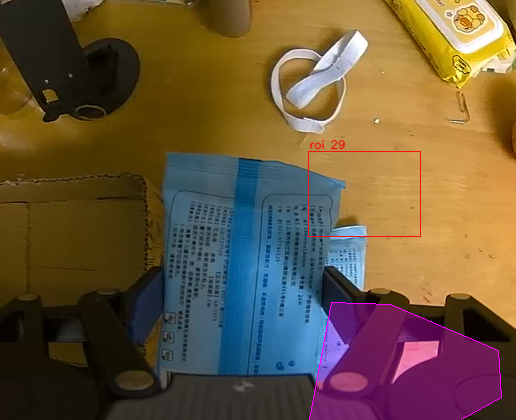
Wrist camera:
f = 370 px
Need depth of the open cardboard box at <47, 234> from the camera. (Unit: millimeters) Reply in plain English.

Its depth is about 299 mm.

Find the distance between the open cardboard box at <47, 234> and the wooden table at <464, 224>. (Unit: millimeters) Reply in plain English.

Looks like 376 mm.

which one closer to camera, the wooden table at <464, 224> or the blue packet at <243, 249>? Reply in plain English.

It's the blue packet.

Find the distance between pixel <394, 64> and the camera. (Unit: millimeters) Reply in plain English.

The camera is 302 mm from pixel <394, 64>.

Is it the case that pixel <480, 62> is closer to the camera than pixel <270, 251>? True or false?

false

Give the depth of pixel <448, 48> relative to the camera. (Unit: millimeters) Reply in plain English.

That's 267 mm.

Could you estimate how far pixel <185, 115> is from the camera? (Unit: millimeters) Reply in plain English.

Roughly 309 mm from the viewpoint.

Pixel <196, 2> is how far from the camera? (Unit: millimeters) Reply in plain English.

About 322 mm.

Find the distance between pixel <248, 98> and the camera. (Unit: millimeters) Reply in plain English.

Close to 307 mm.

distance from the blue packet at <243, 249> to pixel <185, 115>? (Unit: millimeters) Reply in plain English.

Approximately 207 mm.

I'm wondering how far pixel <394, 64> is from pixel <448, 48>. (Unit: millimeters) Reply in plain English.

My estimate is 55 mm.

